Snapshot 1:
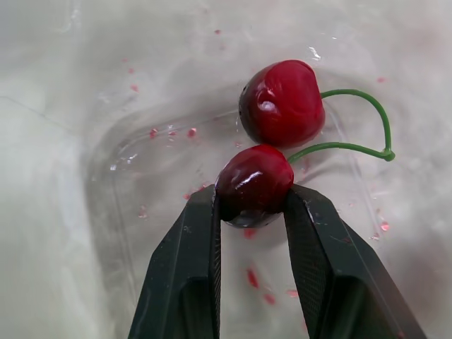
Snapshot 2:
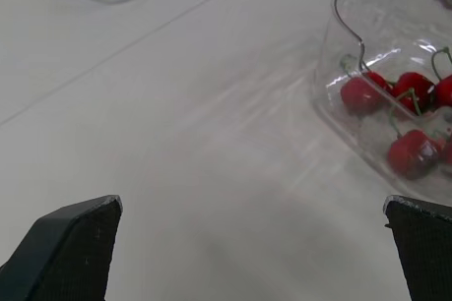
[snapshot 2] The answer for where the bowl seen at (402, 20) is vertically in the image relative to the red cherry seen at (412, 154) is up.
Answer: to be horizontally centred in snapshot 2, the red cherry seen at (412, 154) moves left.
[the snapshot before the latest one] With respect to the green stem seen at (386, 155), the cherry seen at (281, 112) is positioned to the left in the frame.
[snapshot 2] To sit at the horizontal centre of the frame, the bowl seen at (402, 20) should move left.
